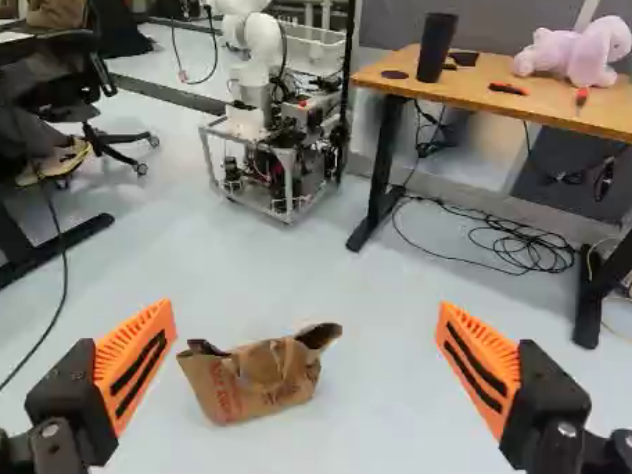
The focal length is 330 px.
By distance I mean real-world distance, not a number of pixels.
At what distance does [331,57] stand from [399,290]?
985mm

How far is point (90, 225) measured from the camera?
58.33 inches

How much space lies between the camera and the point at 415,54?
50.77 inches

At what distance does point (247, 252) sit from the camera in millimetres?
1430

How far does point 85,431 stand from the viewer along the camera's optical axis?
10.8 cm

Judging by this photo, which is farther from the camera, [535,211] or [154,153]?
[154,153]

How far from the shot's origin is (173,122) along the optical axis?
2.476 metres

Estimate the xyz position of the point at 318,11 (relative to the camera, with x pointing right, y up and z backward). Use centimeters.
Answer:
(1.8, 246.0, -361.8)

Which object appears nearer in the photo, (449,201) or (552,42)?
(552,42)

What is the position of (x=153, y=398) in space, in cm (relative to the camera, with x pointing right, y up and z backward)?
(-48.0, -47.4, -95.0)

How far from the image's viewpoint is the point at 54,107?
153.6cm

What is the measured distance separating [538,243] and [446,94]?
951mm

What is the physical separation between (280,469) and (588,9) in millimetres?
1723

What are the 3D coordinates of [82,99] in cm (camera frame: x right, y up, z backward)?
(-115.2, 68.1, -158.7)

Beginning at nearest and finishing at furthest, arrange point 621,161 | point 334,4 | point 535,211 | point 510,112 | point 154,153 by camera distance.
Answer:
1. point 510,112
2. point 621,161
3. point 535,211
4. point 154,153
5. point 334,4

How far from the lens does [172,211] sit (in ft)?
5.381

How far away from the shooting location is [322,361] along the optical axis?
1062 millimetres

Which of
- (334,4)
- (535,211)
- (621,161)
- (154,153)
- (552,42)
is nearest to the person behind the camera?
(552,42)

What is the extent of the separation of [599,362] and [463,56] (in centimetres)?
114.8

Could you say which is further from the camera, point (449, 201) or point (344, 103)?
point (449, 201)

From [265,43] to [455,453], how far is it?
4.570 ft

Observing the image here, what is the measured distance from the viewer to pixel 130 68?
342.8 centimetres

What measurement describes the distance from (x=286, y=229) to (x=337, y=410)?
32.87 inches
